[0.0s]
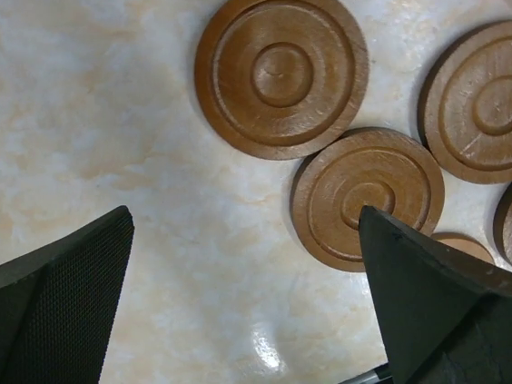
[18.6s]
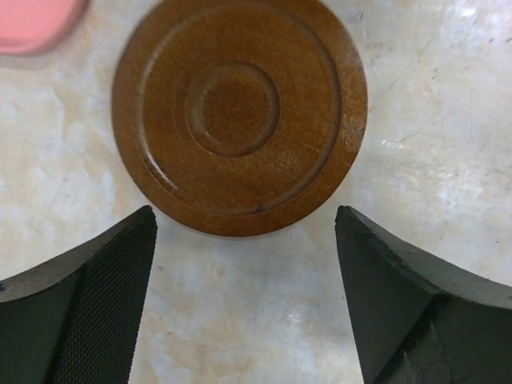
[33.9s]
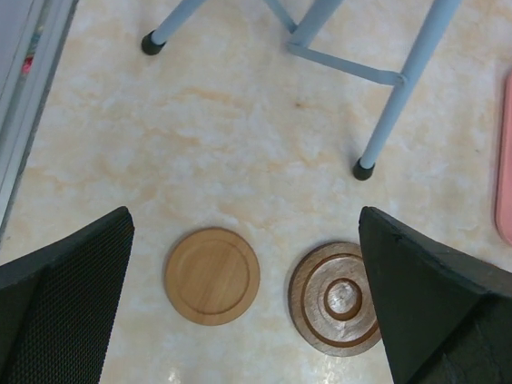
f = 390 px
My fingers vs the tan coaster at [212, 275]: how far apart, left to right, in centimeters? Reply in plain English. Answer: My estimate is 3.1 centimeters left.
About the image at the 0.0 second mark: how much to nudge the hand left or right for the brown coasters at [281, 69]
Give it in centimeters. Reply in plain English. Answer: Something like 2.3 centimeters right.
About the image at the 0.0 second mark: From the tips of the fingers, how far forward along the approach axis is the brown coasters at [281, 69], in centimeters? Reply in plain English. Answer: Something like 12.5 centimeters.
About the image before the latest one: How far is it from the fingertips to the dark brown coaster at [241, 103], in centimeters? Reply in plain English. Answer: The gap is 4.9 centimeters.
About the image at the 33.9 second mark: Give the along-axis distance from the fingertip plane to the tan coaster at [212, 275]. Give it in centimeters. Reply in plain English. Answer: 7.8 centimeters ahead.
